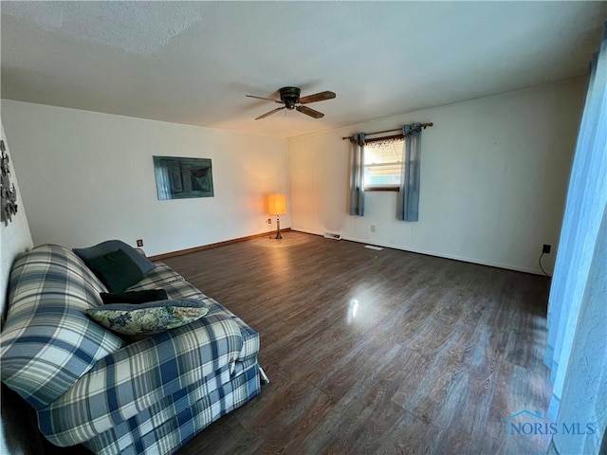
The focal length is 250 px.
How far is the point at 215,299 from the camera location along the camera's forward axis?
266 cm

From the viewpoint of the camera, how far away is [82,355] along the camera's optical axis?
3.10ft

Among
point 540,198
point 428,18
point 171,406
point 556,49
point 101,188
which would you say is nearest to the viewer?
point 171,406

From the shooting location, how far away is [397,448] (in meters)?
1.17

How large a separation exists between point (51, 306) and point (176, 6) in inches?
65.4

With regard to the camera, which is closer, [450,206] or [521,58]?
[521,58]

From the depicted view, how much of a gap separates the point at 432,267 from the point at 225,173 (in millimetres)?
3887

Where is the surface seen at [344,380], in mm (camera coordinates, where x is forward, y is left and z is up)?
(1567, -262, -973)

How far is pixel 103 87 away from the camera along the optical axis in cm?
253

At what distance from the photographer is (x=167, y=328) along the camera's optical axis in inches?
44.4

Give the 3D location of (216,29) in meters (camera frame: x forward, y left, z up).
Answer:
(1.63, 0.57, 1.30)

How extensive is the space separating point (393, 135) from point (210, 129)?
318cm

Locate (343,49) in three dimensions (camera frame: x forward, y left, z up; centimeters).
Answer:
(191, -31, 137)

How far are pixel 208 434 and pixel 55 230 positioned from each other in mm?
3551

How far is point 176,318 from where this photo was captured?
1.12 metres

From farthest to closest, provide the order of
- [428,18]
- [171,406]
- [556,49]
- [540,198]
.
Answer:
[540,198] > [556,49] > [428,18] > [171,406]

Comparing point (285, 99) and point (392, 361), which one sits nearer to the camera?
point (392, 361)

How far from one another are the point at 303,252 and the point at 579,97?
150 inches

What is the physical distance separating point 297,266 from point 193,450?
249 centimetres

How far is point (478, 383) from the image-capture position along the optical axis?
5.00 ft

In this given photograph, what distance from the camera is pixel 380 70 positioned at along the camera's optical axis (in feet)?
7.54

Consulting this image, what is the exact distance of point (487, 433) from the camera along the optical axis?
4.03 feet

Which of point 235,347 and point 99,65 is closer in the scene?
point 235,347
